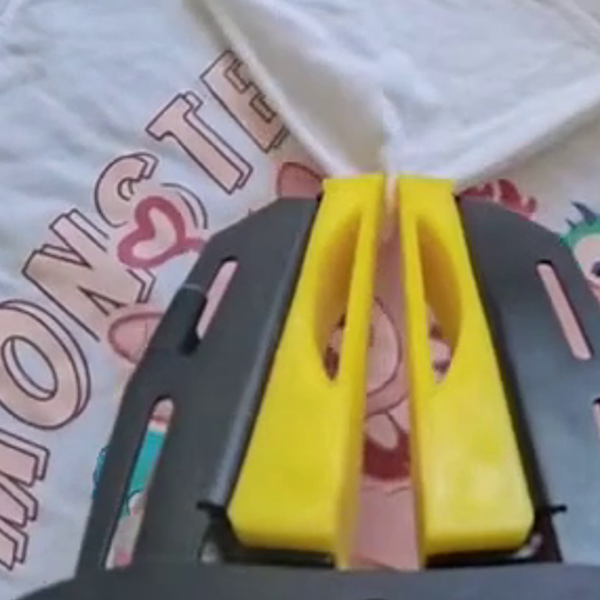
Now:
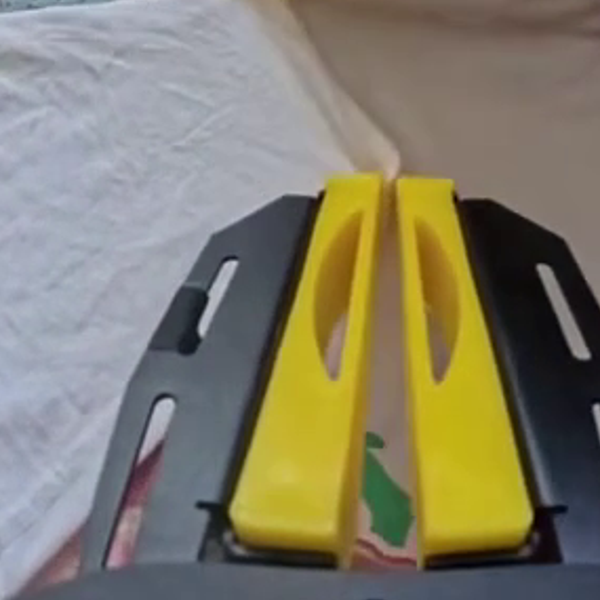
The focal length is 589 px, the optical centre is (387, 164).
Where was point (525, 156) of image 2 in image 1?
out of view
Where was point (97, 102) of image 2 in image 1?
out of view
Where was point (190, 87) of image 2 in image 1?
out of view
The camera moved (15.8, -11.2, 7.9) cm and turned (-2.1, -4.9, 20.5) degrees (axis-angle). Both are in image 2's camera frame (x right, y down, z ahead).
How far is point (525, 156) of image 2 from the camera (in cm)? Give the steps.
Match in image 1: out of view, so can't triangulate
Estimated depth: about 22.5 cm
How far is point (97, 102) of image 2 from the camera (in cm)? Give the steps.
Match in image 1: out of view, so can't triangulate
Estimated depth: about 23.5 cm
